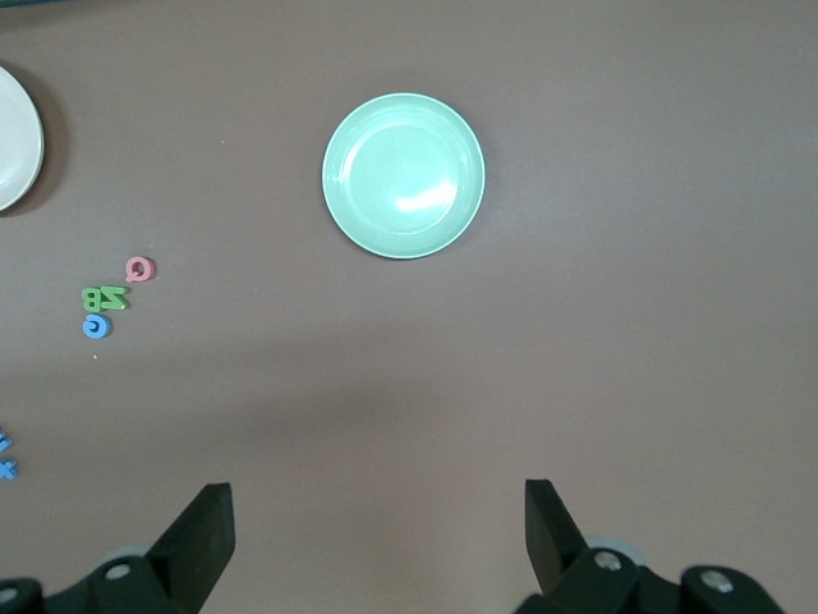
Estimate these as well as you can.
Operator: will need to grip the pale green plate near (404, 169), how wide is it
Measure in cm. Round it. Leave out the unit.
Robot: 20
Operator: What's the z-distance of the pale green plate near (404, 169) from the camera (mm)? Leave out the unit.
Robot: 616
